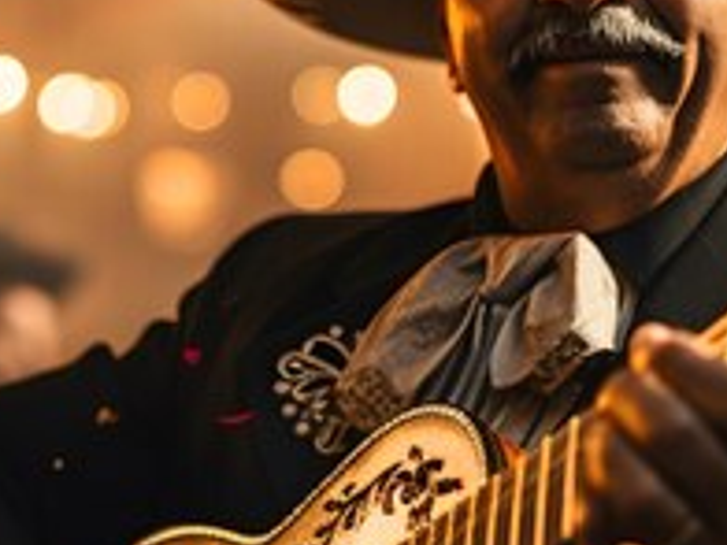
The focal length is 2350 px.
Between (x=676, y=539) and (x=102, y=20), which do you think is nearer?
(x=676, y=539)

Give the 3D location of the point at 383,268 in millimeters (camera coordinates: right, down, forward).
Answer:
(17, -3, 1914)

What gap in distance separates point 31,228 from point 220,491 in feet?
8.61

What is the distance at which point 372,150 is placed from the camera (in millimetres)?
4234

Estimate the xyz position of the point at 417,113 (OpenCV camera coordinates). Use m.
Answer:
(0.10, -0.29, 4.22)

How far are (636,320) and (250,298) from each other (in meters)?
0.44

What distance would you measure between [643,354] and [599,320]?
1.32 feet

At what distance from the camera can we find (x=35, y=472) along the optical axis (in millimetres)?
1986

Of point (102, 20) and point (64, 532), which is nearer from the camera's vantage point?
point (64, 532)

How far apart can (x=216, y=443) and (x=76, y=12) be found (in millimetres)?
2768

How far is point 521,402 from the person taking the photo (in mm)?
1596

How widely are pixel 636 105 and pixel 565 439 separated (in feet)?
1.54

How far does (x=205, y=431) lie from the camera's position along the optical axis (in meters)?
1.88

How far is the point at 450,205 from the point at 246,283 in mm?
186

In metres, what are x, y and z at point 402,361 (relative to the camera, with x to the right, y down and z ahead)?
(0.03, 0.06, 1.69)

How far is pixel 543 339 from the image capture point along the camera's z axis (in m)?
1.58

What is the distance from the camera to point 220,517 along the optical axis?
5.93 feet

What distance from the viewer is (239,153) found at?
4412mm

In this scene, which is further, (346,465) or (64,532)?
(64,532)

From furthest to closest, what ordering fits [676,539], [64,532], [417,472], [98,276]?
[98,276], [64,532], [417,472], [676,539]

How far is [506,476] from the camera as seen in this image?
4.35 ft

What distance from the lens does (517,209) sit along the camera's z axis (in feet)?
6.01

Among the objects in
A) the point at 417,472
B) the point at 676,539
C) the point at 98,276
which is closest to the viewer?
the point at 676,539
